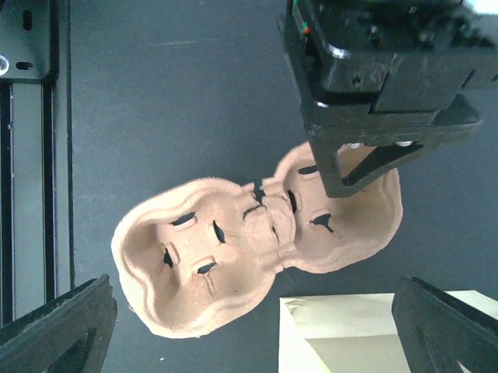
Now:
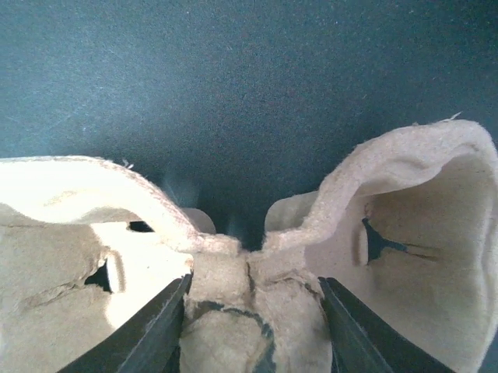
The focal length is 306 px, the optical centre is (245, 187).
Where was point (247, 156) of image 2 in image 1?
[246, 164]
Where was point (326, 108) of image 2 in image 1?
[277, 134]
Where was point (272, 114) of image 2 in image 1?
[254, 142]
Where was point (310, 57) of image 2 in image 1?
[264, 114]
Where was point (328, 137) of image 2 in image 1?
[282, 147]
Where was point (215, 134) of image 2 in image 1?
[230, 156]
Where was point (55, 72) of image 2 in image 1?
[151, 143]
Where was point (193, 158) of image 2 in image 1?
[221, 170]
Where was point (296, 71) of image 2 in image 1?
[260, 121]
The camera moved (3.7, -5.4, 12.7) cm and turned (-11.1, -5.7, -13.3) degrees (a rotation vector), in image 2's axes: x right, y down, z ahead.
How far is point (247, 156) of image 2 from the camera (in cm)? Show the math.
Match in image 1: (246, 164)
Lens distortion: small
Corrected for the turn = (246, 164) rotated by (11.1, 5.7, 13.3) degrees = (289, 107)
Parallax in y = 107 − 156 = -49 px
Pixels from centre = 107 − 187 = -80 px
Depth = (focal length × move down − pixels from centre × move ahead) ÷ parallax = (306 × (-5.4) − (-80) × 12.7) ÷ (-49) = (-1652.4 − (-1016)) ÷ (-49) = -636.4 ÷ (-49) = 13.0 cm
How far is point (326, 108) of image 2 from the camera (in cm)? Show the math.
Match in image 1: (277, 134)
Lens distortion: small
Corrected for the turn = (277, 134) rotated by (11.1, 5.7, 13.3) degrees = (330, 82)
Parallax in y = 82 − 108 = -26 px
Pixels from centre = 82 − 187 = -105 px
Depth = (focal length × move down − pixels from centre × move ahead) ÷ parallax = (306 × (-5.4) − (-105) × 12.7) ÷ (-26) = (-1652.4 − (-1333.5)) ÷ (-26) = -318.9 ÷ (-26) = 12.3 cm
